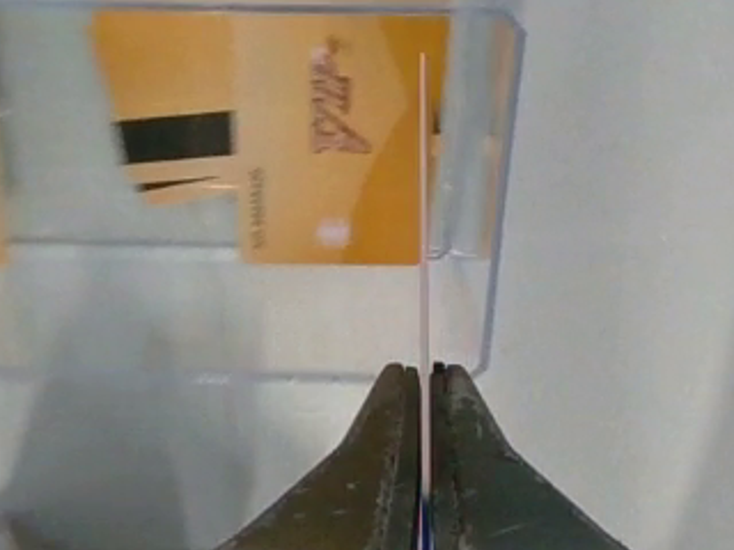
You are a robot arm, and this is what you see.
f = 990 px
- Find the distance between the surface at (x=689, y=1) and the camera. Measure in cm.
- 26.4 cm
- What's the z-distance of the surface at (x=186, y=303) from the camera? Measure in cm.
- 30.5 cm
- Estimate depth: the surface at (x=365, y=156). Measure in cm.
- 27.4 cm
